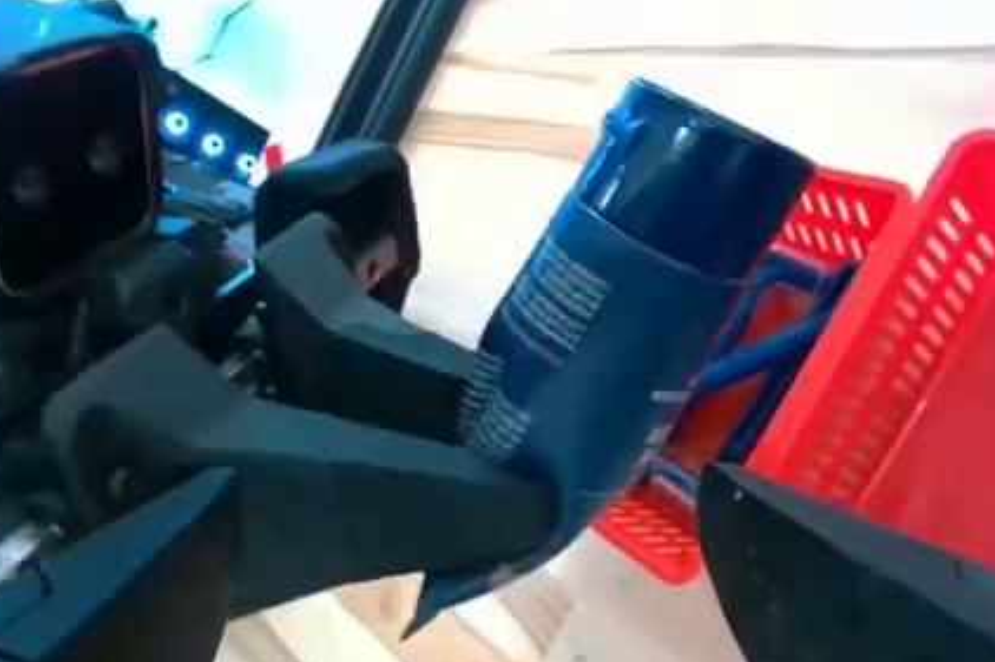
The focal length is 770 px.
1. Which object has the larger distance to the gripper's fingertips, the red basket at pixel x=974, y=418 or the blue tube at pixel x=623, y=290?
red basket
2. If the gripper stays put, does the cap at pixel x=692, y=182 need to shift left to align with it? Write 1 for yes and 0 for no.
1
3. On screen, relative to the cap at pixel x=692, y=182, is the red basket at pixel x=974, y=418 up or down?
down
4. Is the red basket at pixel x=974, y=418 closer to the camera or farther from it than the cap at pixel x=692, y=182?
farther
